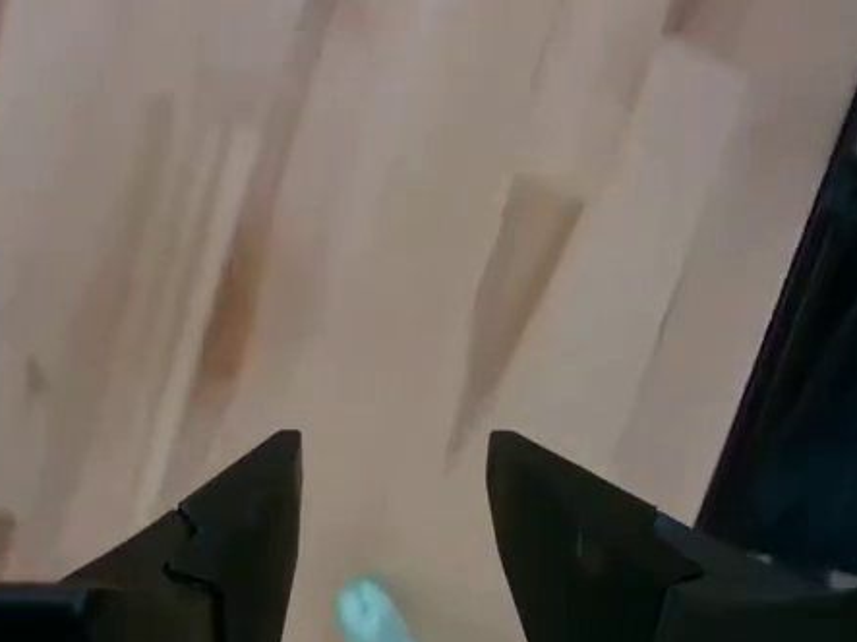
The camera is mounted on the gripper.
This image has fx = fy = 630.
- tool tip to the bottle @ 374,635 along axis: 10.1 centimetres
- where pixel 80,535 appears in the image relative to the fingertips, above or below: below
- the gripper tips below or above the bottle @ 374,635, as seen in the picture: above
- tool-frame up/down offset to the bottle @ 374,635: down 13.7 centimetres
